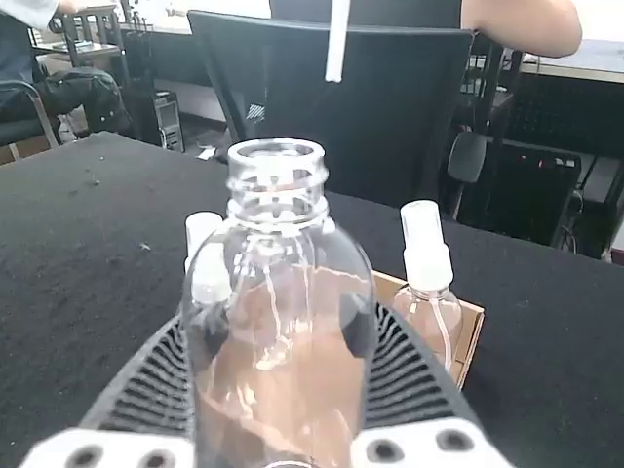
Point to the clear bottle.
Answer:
(278, 323)

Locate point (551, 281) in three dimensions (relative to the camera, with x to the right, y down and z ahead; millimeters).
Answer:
(213, 46, 387)

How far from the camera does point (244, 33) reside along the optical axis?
0.69 meters

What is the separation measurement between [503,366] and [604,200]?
5.506 feet

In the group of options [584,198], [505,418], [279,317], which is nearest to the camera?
[279,317]

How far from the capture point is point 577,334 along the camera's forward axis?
335 millimetres

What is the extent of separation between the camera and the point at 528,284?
385mm

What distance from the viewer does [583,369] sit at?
0.31 m

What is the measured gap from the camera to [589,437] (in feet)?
0.88

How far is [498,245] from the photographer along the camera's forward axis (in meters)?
0.43

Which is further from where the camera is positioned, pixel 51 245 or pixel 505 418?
pixel 51 245

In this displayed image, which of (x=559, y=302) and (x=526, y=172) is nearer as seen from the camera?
(x=559, y=302)

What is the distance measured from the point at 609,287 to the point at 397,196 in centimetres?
40.6

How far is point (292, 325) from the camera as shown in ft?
0.32

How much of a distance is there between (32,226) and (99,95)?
158.4 cm

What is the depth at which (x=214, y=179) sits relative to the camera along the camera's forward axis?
1.887 feet

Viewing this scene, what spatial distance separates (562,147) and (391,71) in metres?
1.25

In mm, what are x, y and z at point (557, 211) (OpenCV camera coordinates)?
(915, -64, 1621)
